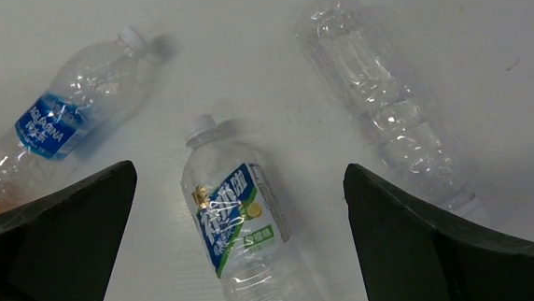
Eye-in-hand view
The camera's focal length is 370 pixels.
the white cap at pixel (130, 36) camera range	335 millimeters.
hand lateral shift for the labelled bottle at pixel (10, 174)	Left: 223 millimeters.
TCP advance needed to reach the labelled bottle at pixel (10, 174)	103 millimeters.
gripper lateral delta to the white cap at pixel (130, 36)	Left: 107 millimeters.
